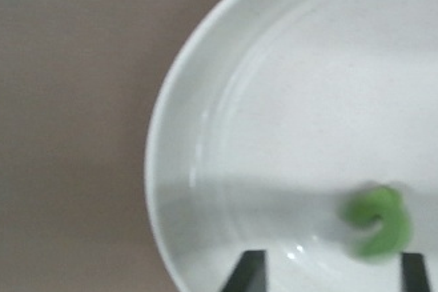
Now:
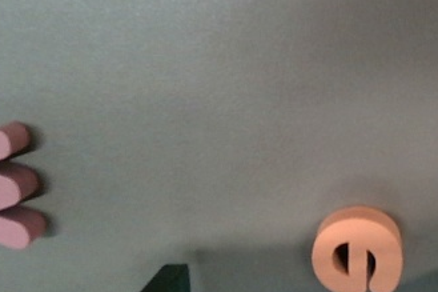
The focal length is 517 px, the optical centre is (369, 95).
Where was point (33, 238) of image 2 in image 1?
out of view
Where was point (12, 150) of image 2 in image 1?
out of view
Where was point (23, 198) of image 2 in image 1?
out of view
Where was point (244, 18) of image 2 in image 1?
out of view
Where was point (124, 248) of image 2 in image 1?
out of view
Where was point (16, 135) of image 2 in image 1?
out of view
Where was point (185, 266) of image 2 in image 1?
on the gripper
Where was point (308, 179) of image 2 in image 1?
out of view
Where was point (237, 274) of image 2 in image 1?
out of view
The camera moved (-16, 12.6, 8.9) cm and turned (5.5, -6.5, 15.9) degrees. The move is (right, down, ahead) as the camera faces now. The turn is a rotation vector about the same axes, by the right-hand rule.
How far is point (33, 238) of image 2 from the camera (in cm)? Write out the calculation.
Same point in image 1: out of view, so can't triangulate
Depth by eye ≈ 14.8 cm
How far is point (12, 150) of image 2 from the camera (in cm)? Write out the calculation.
Same point in image 1: out of view, so can't triangulate
Depth by eye ≈ 13.9 cm
